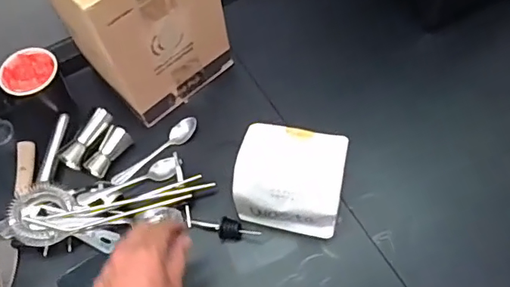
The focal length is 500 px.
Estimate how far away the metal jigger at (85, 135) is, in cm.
72.5
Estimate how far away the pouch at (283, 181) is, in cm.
65.1
